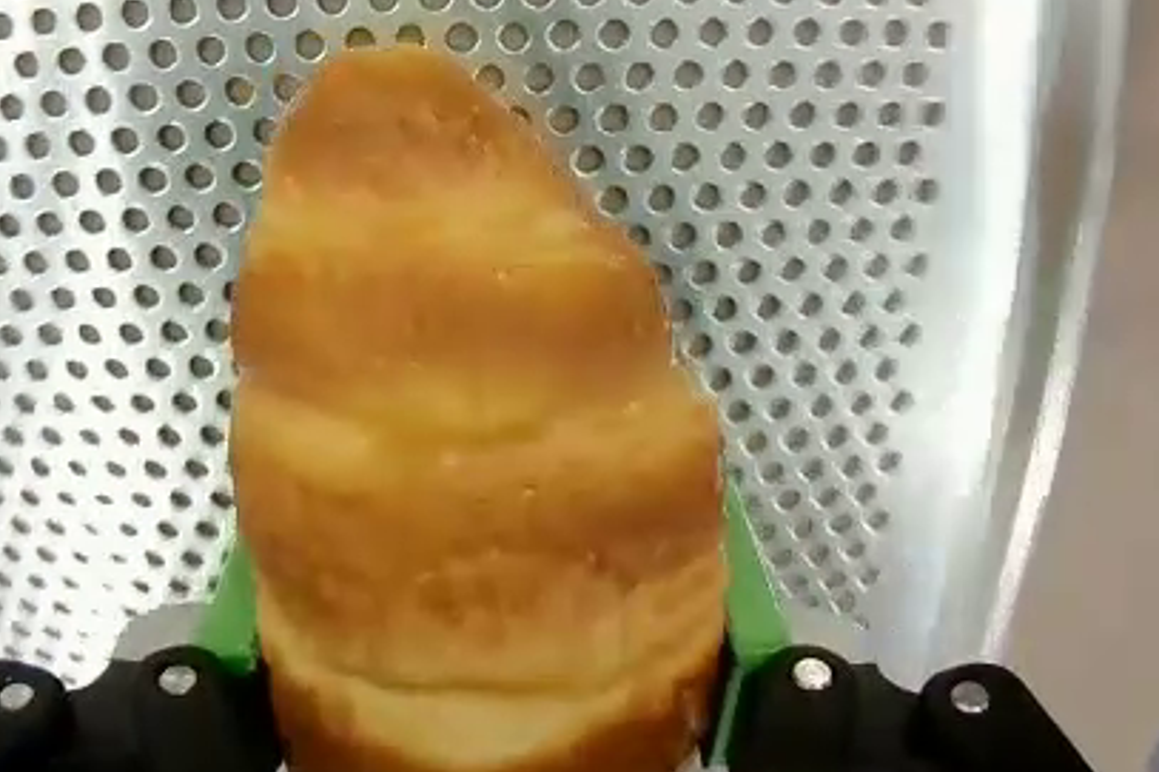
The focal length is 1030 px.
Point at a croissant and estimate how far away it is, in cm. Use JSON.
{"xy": [474, 442], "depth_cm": 9.7}
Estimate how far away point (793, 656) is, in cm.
9.9
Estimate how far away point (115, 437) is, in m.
0.181
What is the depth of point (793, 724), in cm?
8.9
